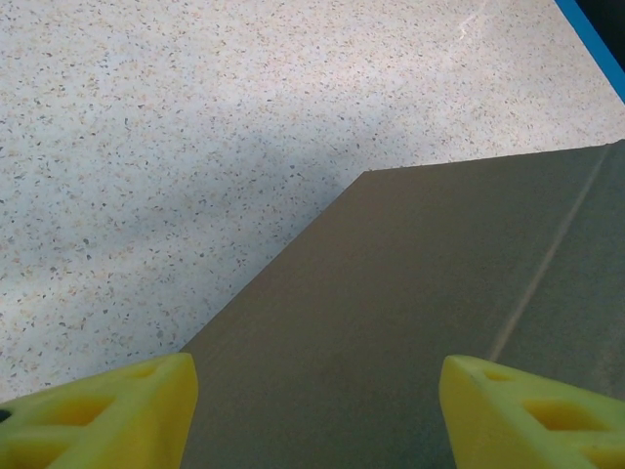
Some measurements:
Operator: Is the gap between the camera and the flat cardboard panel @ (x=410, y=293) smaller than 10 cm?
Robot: no
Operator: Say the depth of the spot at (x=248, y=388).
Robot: approximately 16.7 cm
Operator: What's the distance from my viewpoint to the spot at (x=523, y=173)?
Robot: approximately 19.2 cm
